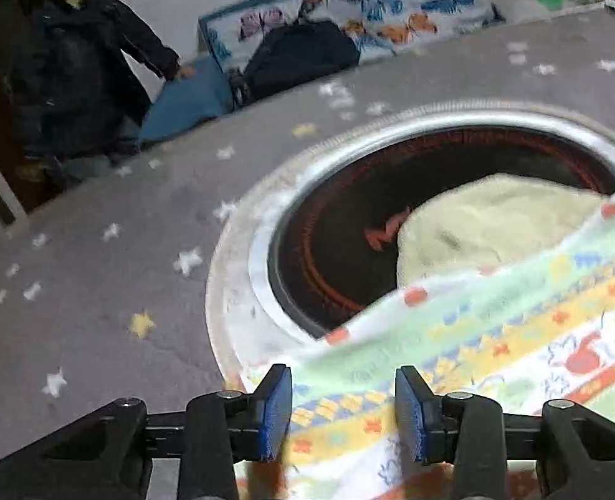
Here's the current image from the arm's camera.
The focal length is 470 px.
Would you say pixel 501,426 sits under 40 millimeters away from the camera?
nope

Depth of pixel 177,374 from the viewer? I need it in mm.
229

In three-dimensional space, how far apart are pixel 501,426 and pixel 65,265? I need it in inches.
15.8

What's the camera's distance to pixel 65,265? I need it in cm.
38.5

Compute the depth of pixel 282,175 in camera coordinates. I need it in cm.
35.9

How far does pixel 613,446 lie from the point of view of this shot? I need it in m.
0.069

